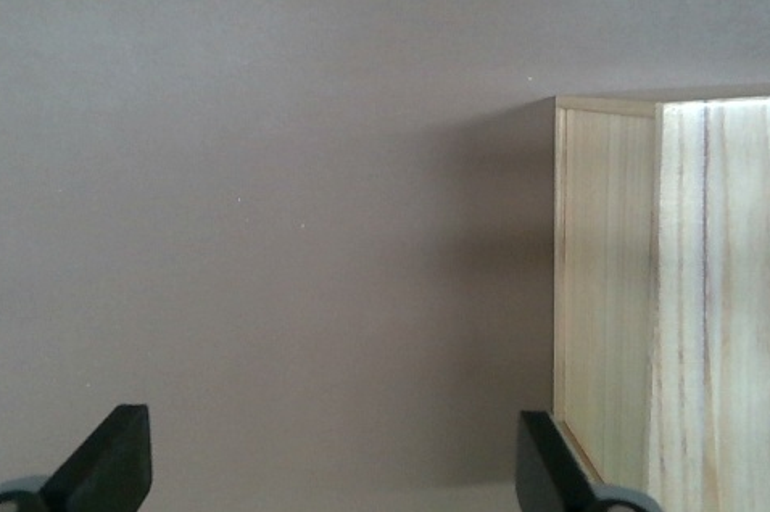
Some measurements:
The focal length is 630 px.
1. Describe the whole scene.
A light wooden box, partly cut off by the right edge, sits against a plain greyish-brown surface and casts a soft shadow to its left. Two dark gripper fingers reach in from the bottom of the view, with the right one overlapping the box's lower corner. The rest of the surface is empty apart from a few tiny pale specks.
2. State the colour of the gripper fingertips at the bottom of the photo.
Black
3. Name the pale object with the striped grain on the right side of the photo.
A wooden box
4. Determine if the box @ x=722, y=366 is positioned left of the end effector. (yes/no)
No
